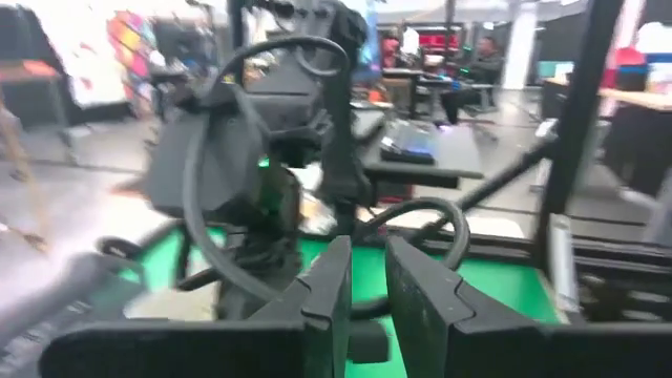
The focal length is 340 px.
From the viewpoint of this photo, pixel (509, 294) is 0.53 m away.
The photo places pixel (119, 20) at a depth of 4.94 m.
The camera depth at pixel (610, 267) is 0.57 m.
